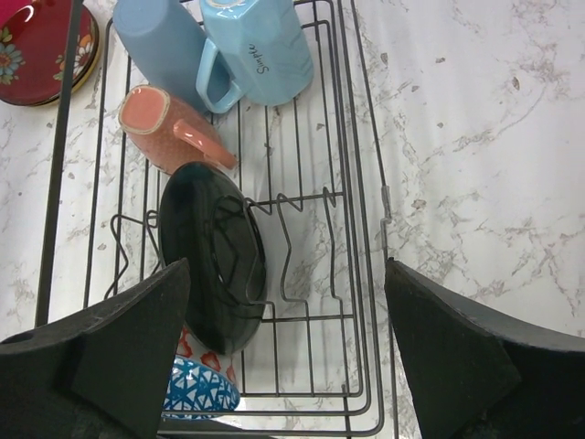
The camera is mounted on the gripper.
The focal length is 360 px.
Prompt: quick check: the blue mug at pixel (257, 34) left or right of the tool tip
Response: left

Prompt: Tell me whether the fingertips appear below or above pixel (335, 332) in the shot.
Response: above

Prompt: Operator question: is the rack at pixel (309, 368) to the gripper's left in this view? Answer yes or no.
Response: no

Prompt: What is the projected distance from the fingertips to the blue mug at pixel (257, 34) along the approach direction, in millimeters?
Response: 211 millimeters

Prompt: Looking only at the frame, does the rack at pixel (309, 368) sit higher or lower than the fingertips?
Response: lower

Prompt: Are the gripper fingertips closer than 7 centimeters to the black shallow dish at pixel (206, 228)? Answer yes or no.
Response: no

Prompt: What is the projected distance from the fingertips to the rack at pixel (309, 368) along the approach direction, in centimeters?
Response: 2.6 centimeters

